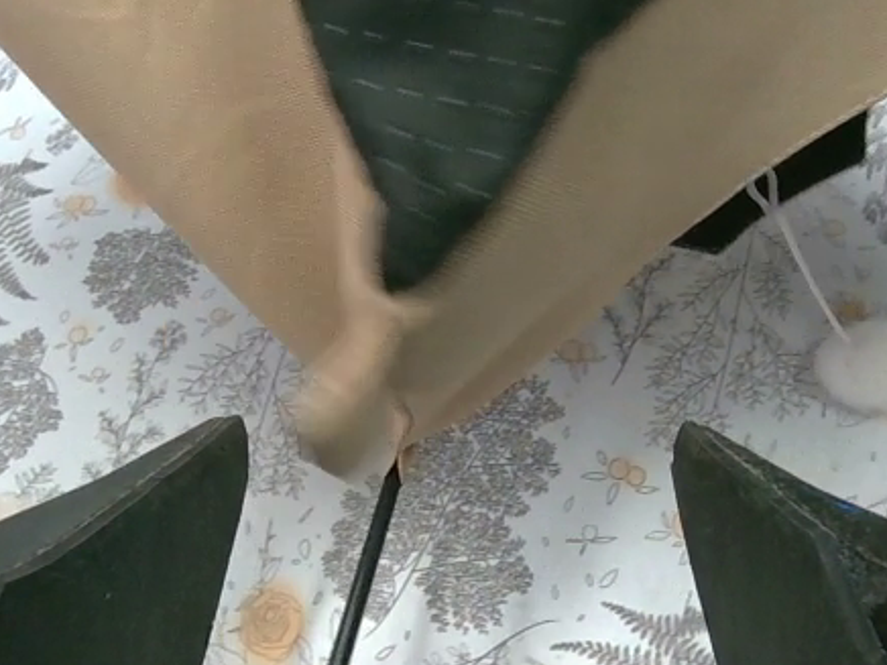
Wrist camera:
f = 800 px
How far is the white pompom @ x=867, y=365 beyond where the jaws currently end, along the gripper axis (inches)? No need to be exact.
Still 6 inches.

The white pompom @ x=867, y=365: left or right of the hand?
My answer: right.

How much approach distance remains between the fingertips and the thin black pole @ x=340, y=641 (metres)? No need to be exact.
About 0.04 metres along the axis.

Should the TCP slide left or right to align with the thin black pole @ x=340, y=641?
The thin black pole @ x=340, y=641? left.

